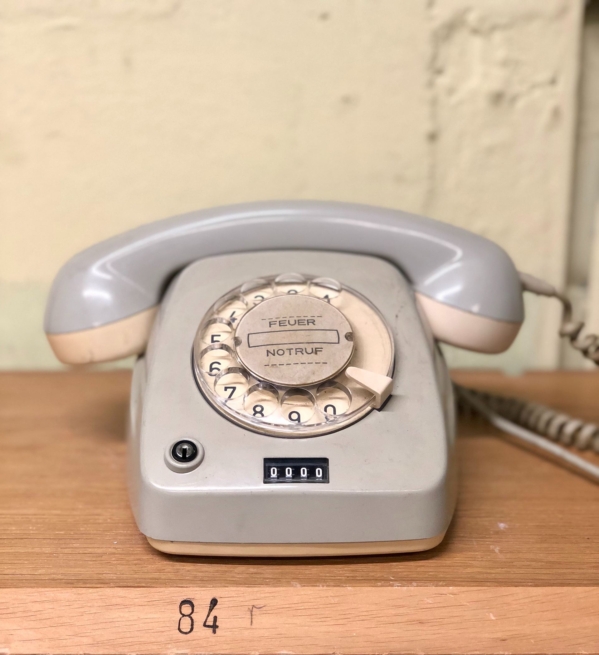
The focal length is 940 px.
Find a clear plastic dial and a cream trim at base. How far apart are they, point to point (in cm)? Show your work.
Clear plastic dial: pixel (290, 354), depth ≈ 43.6 cm
Cream trim at base: pixel (295, 547), depth ≈ 40.9 cm
Gap in the image plane ≈ 8.4 cm
Depth gap = 43.6 − 40.9 = 2.7 cm
Total distance = √(gap in the image plane² + depth gap²) = √(8.4² + 2.7²) = 8.8 cm
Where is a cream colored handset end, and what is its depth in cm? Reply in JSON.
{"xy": [104, 340], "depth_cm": 49.4}
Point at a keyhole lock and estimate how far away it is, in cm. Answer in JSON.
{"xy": [184, 455], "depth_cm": 41.1}
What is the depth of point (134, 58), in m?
0.604
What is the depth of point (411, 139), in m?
0.624
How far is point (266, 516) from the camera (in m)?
0.403
